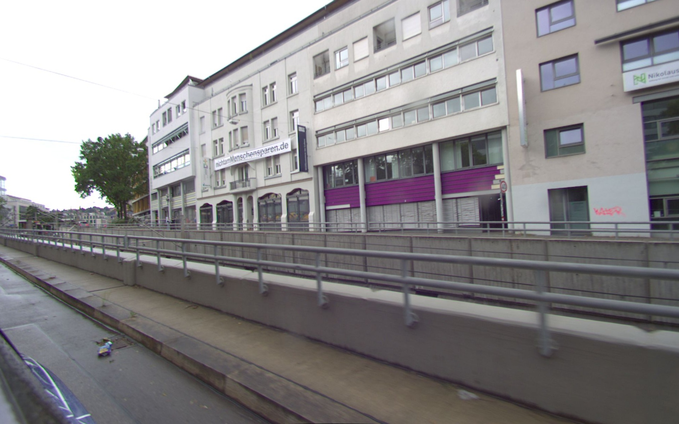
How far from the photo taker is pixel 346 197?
29432 millimetres

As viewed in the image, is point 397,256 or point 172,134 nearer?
point 397,256

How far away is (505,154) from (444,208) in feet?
16.8

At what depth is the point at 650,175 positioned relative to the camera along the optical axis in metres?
17.1

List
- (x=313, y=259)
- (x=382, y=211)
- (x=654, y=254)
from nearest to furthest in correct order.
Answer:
1. (x=654, y=254)
2. (x=313, y=259)
3. (x=382, y=211)

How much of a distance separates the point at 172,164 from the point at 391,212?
35328 millimetres

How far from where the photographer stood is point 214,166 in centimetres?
4153

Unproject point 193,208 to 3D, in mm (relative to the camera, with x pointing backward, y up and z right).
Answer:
(-48601, 280, -19387)

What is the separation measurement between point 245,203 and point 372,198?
15.6 m

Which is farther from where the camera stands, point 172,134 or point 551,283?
point 172,134

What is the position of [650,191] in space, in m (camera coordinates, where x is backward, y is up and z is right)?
(-16.88, 0.91, 15.13)

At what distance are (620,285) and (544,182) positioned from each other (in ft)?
41.2

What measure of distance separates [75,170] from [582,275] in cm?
8483

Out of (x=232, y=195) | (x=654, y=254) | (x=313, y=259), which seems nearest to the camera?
(x=654, y=254)

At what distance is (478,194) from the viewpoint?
2244cm

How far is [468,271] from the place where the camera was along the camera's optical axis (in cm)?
1058

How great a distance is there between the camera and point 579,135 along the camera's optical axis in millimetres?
18669

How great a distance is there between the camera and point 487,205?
2369cm

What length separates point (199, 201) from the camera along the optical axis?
43625 millimetres

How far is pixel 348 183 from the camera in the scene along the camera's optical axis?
112 ft

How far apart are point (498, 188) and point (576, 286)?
13802 mm

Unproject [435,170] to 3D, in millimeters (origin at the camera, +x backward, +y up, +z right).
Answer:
(-23808, 2639, 6817)

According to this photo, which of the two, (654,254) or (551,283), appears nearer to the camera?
(654,254)
